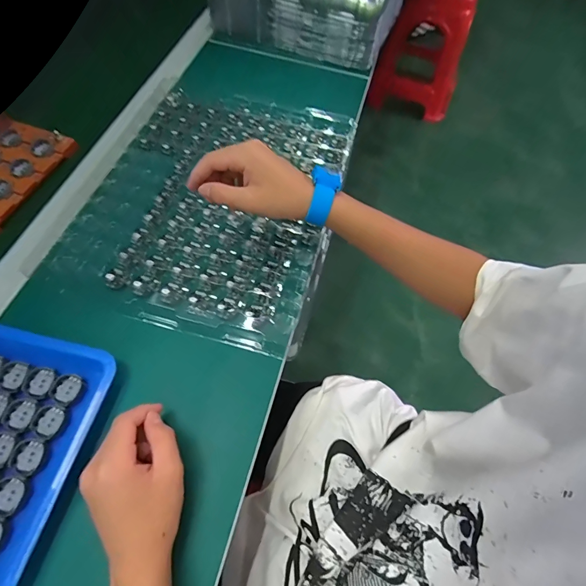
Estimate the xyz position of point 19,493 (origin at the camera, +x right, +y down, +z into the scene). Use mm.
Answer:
(-224, 164, 298)

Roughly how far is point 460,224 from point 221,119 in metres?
1.415

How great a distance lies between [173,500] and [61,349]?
17.9cm

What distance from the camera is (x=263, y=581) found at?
386 mm

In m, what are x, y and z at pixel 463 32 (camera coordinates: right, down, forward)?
(0.613, -0.936, 1.306)

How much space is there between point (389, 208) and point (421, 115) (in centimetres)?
44.8

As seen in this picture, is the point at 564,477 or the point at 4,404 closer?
the point at 564,477

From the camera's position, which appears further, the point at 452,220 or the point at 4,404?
the point at 452,220

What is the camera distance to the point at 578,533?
185mm

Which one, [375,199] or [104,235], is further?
[375,199]

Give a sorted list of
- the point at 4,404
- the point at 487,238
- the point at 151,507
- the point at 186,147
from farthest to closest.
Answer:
the point at 487,238 > the point at 186,147 > the point at 4,404 > the point at 151,507

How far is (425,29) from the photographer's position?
1.575 meters

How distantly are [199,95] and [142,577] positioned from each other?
26.94 inches

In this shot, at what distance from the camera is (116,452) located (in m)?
0.266

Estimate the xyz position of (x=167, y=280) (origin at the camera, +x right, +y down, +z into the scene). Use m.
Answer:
(-0.138, -0.014, 0.400)

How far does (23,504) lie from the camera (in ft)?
0.978

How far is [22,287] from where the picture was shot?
1.212 feet

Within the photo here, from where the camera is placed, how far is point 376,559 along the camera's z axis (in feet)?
0.919

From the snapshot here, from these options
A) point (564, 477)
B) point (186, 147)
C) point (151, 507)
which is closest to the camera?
point (564, 477)

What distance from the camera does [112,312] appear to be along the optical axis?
38.2cm

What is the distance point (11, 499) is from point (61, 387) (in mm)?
91

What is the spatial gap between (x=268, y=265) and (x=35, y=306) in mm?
244

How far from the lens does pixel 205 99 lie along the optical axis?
653 mm
